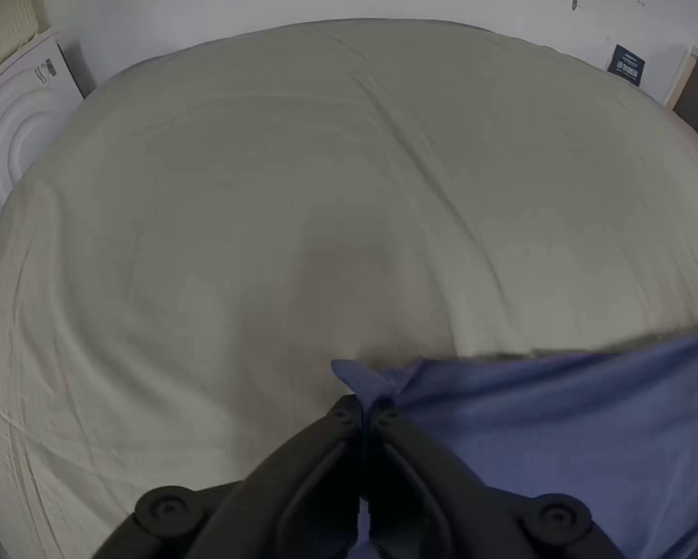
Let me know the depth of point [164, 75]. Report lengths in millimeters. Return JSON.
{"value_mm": 391}

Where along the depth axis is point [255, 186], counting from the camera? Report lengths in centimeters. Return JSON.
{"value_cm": 17.8}

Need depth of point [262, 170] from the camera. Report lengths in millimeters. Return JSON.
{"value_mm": 186}

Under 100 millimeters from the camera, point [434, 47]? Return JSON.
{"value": false}

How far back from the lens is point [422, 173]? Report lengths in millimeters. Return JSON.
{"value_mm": 175}

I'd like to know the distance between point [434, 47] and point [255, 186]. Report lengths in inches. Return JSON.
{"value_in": 16.0}

